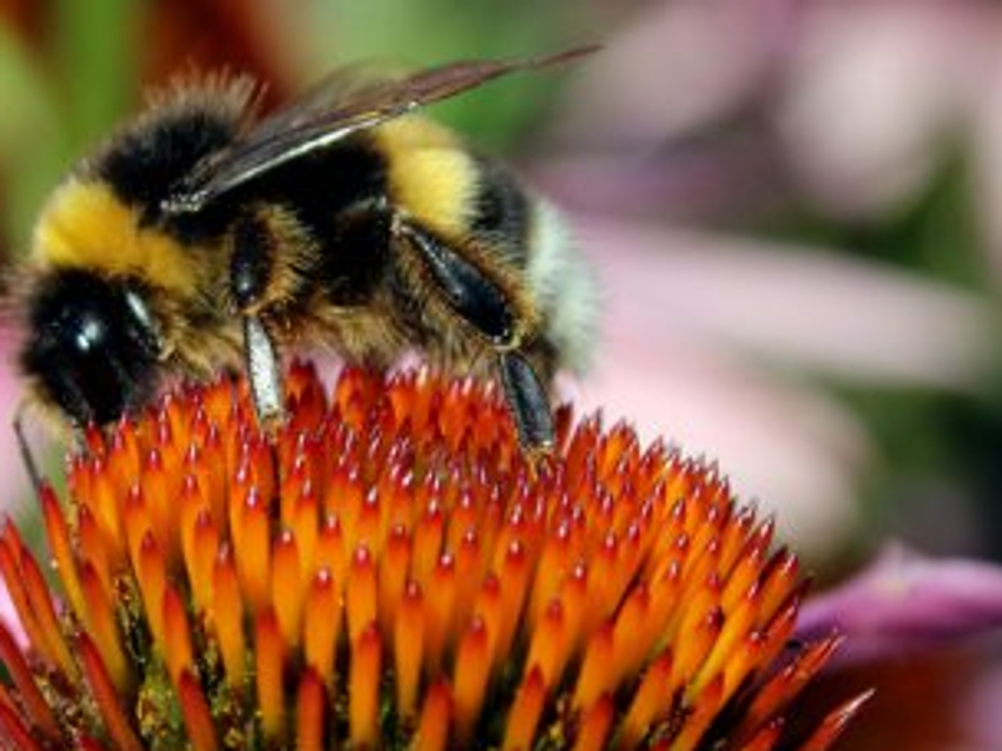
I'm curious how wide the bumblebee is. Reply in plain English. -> About 1.0 centimeters.
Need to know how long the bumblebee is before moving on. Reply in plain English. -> 1.8 centimeters, roughly.
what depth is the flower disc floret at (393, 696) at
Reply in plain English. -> 14.5 centimeters from the camera.
